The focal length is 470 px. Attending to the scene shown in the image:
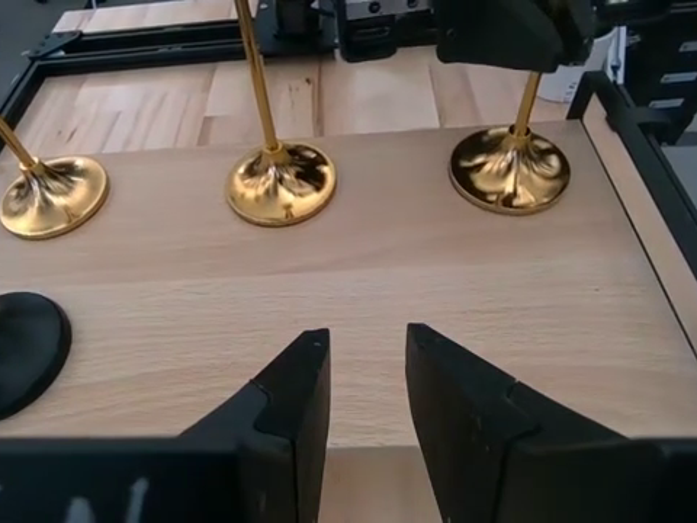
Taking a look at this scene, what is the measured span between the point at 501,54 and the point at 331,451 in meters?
0.189

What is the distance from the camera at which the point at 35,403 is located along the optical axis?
0.211 metres

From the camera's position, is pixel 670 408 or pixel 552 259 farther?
pixel 552 259

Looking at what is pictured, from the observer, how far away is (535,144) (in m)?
0.278

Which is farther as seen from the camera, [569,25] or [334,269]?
[334,269]

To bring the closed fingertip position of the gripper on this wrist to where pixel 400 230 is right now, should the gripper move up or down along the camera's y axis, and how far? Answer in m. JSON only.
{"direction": "up", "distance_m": 0.037}

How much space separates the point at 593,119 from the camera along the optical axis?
291 mm

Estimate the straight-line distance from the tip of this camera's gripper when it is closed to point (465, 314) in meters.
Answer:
0.130

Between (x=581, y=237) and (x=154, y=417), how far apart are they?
229mm

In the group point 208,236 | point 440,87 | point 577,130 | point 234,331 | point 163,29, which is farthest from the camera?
point 163,29

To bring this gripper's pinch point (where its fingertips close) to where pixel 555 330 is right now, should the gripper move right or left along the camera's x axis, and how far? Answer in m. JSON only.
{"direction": "right", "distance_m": 0.091}

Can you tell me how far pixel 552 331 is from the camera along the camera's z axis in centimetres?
22.1

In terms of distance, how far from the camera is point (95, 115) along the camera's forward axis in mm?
581

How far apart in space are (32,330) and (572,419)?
9.64 inches

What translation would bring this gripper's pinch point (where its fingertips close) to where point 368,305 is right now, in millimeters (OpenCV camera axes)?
(4, 2, 125)

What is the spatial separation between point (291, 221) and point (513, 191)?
12.5 centimetres

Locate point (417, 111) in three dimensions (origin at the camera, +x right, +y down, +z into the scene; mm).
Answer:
(79, -174, 551)

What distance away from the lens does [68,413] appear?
0.208 m

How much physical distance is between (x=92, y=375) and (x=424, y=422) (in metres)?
0.189

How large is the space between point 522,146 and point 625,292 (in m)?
0.097

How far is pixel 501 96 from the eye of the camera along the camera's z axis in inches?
22.00

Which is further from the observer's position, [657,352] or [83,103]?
[83,103]

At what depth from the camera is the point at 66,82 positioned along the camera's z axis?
0.628 m

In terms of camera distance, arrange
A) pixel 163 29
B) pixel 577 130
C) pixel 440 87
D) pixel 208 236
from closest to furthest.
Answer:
pixel 208 236 < pixel 577 130 < pixel 440 87 < pixel 163 29

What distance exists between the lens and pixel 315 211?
27.1 centimetres

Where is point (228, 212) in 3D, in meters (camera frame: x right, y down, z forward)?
(-0.071, -0.029, 0.276)

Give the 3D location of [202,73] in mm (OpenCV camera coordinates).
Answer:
(-197, -252, 622)
